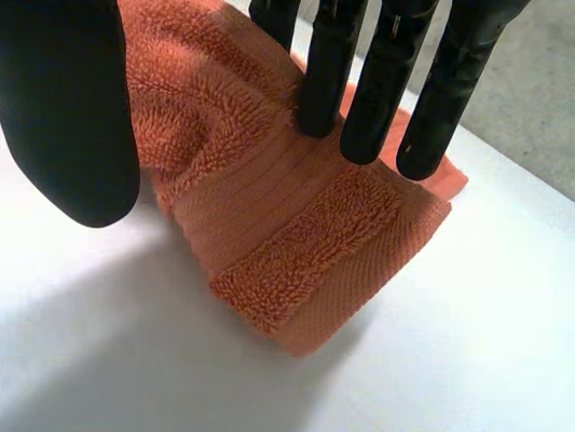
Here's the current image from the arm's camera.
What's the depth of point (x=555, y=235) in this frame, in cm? Around 47.8 centimetres.
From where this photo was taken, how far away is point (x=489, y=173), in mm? Around 544 millimetres.
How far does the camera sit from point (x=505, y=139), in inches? Around 23.7 inches.
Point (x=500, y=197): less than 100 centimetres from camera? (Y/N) Y.
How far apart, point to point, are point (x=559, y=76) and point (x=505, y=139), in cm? Around 10.1 centimetres.
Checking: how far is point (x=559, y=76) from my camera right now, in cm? Around 54.5 centimetres.
